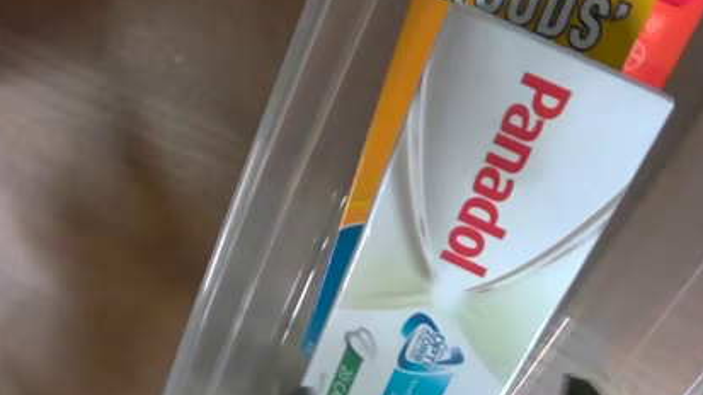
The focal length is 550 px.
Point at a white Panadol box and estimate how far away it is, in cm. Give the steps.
Pixel: (531, 128)
Edges: (373, 209), (561, 297)
Size in pixels = sqrt((561 - 373)^2 + (297 - 209)^2) = 208 px
True size ≈ 4.9 cm
Distance = focal length * true size / size in pixels = 550 * 4.9 / 208 = 13.0 cm
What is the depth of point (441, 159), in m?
0.13
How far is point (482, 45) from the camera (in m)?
0.12
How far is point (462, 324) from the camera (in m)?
0.14
